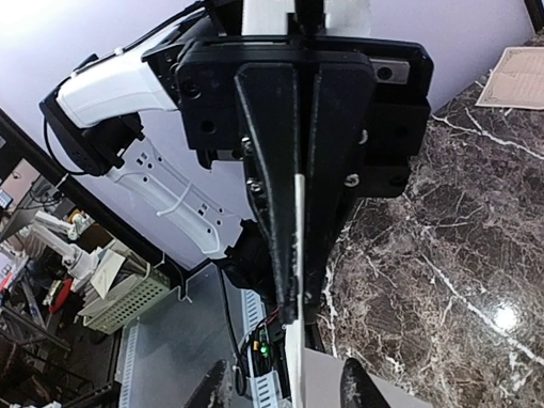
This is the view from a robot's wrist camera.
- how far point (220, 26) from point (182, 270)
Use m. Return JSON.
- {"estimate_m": 0.696}
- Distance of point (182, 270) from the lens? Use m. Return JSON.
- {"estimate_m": 0.834}
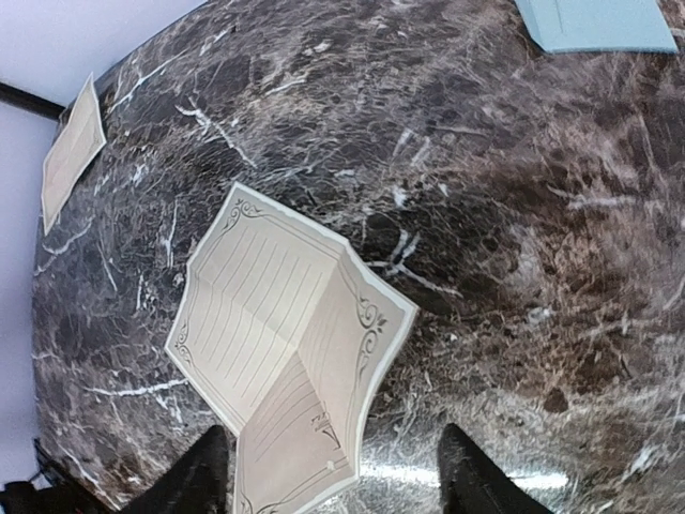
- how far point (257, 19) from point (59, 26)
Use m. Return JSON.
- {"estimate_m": 0.391}
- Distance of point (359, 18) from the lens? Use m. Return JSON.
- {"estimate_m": 0.280}
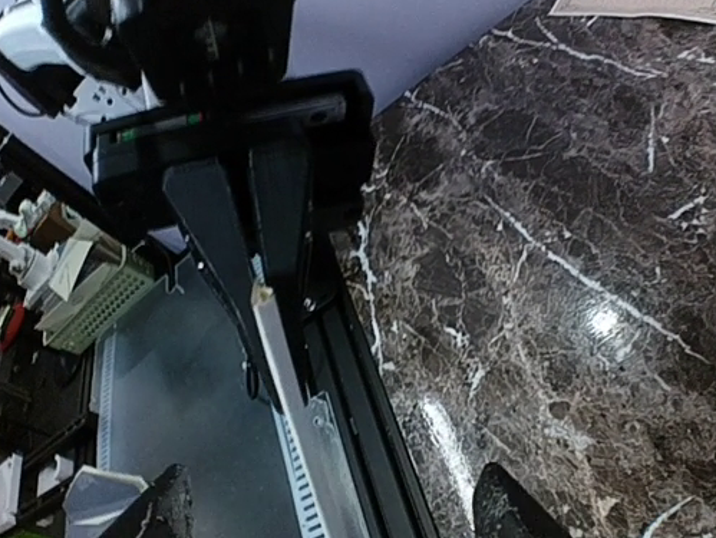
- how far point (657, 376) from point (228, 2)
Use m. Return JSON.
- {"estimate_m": 0.362}
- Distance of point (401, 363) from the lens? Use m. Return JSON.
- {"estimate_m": 0.456}
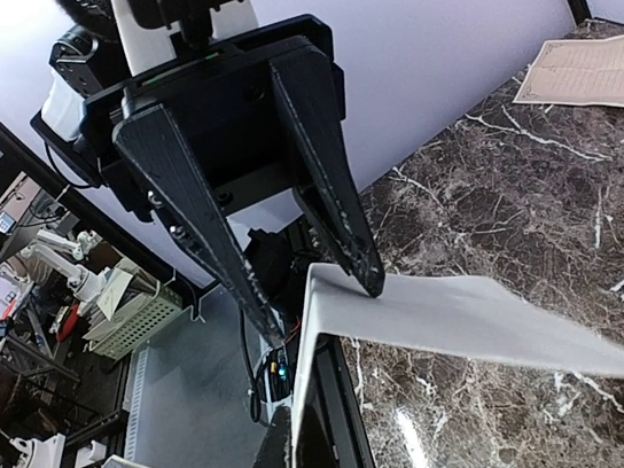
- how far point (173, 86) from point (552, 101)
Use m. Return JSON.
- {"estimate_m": 0.593}
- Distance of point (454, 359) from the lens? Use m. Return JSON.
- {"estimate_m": 0.390}
